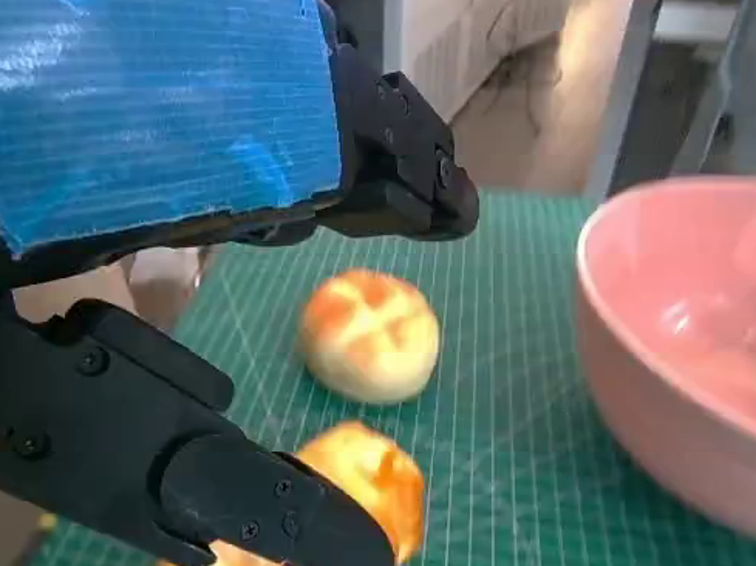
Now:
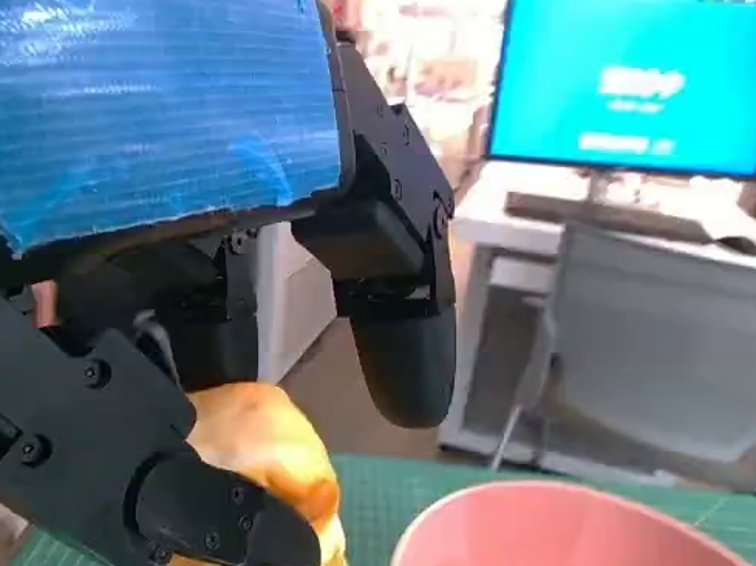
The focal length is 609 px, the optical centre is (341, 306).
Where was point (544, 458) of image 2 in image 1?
hidden
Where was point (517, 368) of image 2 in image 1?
[673, 142]
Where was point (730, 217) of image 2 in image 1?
out of view
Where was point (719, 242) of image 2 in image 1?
out of view
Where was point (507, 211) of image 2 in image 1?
out of view
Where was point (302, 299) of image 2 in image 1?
[430, 83]
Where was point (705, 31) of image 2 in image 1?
out of view
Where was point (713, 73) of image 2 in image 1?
out of view
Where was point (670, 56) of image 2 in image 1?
out of view
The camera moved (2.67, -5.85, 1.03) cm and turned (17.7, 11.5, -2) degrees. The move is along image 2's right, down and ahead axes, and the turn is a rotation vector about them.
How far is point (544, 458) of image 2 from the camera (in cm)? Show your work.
In image 1: hidden, so can't triangulate
Depth by eye ≈ 163.2 cm
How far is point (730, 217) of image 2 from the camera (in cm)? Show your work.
In image 1: out of view, so can't triangulate
Depth by eye ≈ 147.8 cm
